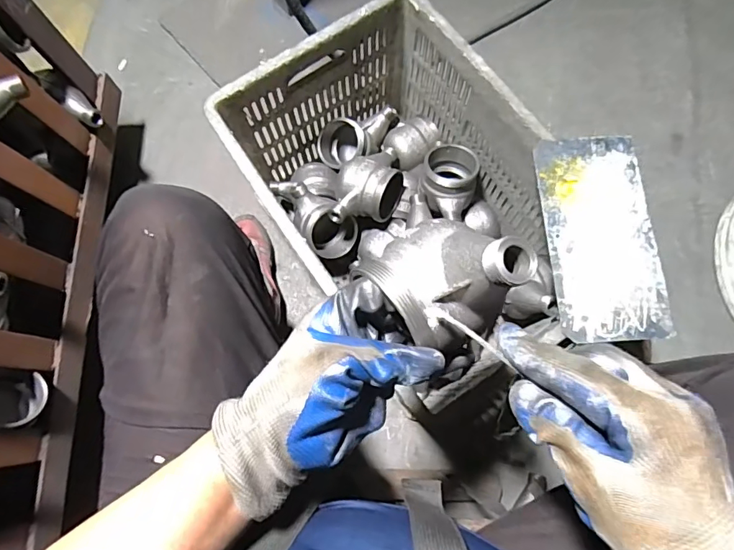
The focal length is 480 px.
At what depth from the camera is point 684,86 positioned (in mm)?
878

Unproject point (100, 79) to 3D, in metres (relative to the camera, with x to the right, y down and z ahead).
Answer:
(-0.399, -0.292, 0.725)

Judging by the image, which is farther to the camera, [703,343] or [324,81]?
[703,343]

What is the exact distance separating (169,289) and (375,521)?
0.211 meters

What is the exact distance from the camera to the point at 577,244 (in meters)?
0.533

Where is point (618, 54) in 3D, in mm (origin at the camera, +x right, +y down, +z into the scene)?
(471, -413, 906)

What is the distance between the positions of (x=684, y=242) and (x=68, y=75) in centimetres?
98.6

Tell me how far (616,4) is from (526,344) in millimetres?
960

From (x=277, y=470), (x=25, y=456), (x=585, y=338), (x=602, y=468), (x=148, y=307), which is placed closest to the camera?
(x=602, y=468)

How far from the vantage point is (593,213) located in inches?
21.50

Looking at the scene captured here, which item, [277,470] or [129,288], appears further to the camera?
[129,288]

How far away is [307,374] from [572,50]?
904 mm

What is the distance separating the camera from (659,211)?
85.7 cm

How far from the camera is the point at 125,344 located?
0.344 meters

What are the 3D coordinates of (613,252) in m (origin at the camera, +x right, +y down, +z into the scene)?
(0.272, -0.025, 0.536)

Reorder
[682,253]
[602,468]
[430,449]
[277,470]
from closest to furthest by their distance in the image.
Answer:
[602,468] → [277,470] → [430,449] → [682,253]

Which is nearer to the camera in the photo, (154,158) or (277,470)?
(277,470)

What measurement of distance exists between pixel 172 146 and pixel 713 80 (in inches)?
38.41

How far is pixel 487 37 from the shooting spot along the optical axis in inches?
35.10

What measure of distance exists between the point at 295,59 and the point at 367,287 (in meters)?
0.430

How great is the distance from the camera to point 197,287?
353 millimetres

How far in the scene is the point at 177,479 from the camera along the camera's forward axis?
27.5 centimetres

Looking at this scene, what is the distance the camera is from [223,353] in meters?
0.354
